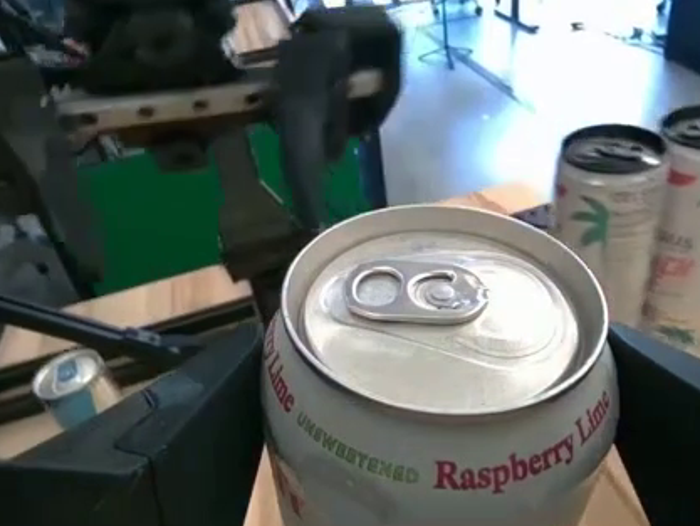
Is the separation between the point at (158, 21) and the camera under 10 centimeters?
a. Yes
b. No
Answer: b.
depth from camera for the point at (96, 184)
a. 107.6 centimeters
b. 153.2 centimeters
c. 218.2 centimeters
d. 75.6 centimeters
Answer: b.
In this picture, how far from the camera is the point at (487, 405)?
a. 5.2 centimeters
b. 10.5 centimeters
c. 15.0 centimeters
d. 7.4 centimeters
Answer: d.
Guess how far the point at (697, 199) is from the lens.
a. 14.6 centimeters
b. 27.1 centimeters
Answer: b.
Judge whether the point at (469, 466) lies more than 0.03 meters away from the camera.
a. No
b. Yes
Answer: b.
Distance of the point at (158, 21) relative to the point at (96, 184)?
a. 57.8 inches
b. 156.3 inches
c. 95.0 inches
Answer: a.
